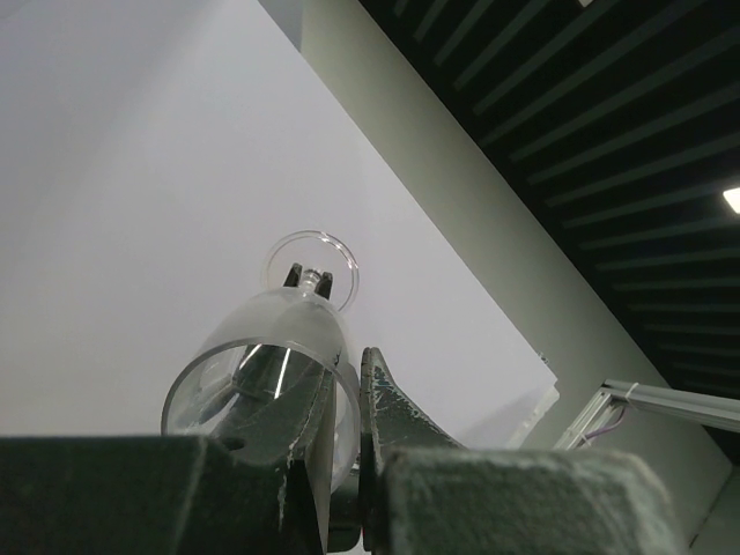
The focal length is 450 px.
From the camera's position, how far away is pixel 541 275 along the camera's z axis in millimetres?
2451

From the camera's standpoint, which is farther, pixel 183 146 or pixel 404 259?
pixel 404 259

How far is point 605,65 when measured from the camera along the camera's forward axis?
1609 mm

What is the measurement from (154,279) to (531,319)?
2101 millimetres

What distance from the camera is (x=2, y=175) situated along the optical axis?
23.53 inches

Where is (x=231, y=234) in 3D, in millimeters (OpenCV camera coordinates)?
(-221, -73, 689)

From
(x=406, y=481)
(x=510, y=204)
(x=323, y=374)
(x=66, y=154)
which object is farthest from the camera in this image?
(x=510, y=204)

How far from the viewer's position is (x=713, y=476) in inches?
106.38

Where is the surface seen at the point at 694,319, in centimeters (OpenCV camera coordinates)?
(164.1, 19.7, 229.1)

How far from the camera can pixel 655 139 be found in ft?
5.582

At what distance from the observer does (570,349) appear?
2479 millimetres

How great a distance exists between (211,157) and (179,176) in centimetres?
5.4

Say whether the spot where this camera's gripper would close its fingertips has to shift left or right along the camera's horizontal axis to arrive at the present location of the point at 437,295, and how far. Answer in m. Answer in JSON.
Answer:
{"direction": "right", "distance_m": 0.118}

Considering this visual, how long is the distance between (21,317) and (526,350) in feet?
2.678

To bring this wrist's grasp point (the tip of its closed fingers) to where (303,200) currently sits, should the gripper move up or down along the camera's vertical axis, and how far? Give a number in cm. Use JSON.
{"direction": "up", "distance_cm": 15.6}

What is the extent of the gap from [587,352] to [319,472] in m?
2.751

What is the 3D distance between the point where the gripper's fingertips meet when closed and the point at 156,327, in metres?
0.588

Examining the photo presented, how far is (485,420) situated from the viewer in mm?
829

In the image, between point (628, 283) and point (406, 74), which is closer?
point (406, 74)

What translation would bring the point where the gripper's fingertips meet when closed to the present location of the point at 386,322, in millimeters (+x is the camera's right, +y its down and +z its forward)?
(27, 44, 622)

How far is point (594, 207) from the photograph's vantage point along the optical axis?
2.177 m

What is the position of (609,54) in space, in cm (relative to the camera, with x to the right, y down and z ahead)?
(83.0, -80.3, 157.6)

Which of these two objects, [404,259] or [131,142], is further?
[404,259]

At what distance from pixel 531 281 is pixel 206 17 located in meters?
2.092

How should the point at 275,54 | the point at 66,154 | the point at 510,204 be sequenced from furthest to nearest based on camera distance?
1. the point at 510,204
2. the point at 275,54
3. the point at 66,154

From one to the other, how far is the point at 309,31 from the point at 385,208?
1.686 m

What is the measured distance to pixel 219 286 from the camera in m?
0.680
